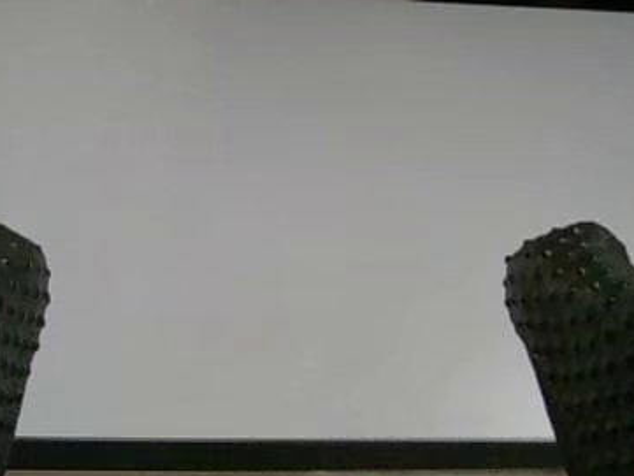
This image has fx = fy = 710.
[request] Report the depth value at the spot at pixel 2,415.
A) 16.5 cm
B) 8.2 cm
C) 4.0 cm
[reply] B
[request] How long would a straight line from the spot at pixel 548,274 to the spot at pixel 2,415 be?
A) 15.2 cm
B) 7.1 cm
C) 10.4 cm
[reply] B
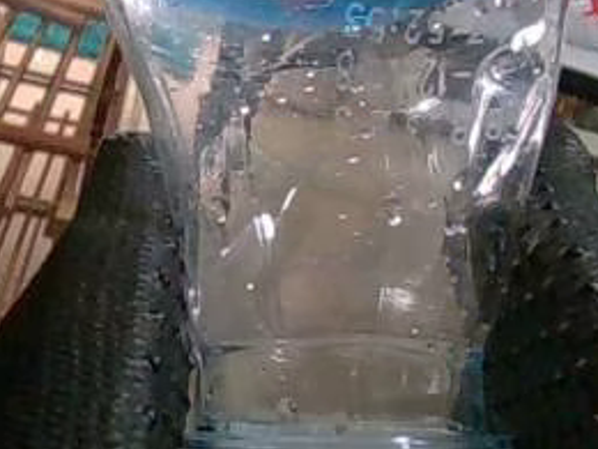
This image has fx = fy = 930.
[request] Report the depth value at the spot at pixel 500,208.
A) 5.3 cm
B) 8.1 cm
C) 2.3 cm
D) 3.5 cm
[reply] B
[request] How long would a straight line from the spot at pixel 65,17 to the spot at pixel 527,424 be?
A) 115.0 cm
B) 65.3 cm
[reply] A
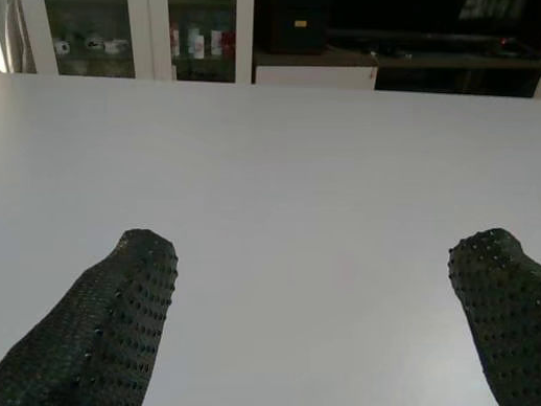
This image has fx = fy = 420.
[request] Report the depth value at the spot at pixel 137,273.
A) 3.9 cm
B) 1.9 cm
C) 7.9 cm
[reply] C
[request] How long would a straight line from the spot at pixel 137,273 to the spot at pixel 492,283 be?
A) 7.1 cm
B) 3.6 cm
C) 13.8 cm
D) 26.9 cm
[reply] A
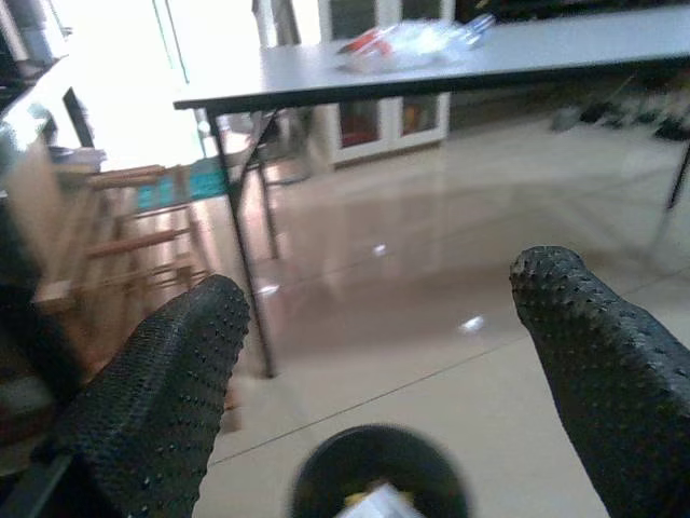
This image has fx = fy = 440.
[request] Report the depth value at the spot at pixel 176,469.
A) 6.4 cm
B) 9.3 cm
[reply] A
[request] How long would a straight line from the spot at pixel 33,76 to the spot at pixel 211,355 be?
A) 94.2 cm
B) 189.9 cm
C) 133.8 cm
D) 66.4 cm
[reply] C
